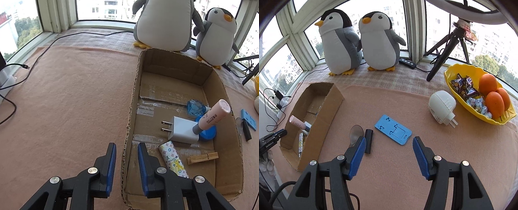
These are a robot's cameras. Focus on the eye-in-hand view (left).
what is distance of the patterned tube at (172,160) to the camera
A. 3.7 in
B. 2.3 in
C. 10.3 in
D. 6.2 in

D. 6.2 in

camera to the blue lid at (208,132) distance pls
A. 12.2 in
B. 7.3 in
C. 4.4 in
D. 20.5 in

B. 7.3 in

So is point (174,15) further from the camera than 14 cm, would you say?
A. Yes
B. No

A. Yes

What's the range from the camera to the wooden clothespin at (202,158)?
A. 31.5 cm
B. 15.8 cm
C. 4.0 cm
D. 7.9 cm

B. 15.8 cm

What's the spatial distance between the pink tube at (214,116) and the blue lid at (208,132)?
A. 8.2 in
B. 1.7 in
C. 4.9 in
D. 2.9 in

D. 2.9 in

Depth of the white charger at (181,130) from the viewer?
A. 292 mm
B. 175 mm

B. 175 mm

